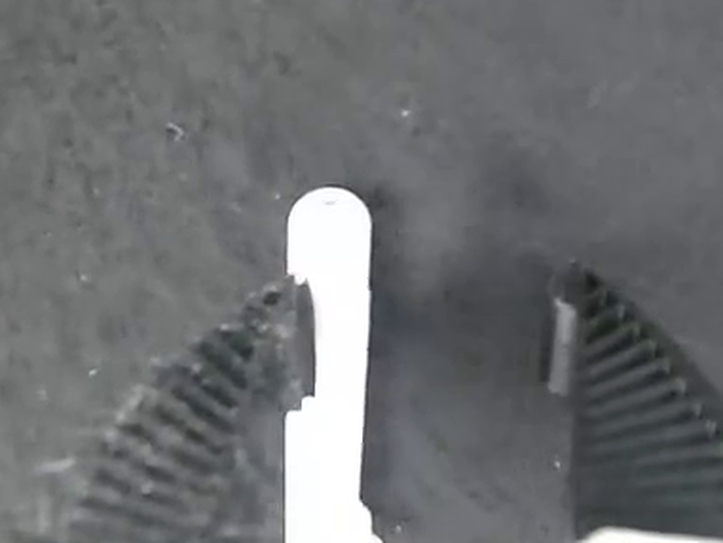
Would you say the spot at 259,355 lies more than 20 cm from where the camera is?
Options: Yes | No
No
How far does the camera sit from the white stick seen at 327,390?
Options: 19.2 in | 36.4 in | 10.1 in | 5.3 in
5.3 in
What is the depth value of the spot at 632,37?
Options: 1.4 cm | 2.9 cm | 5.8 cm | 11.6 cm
11.6 cm
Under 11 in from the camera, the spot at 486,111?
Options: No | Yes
Yes
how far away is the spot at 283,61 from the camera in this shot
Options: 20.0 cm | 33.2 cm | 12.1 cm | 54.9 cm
12.1 cm
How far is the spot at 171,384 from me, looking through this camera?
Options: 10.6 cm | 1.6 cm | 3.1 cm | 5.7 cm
10.6 cm
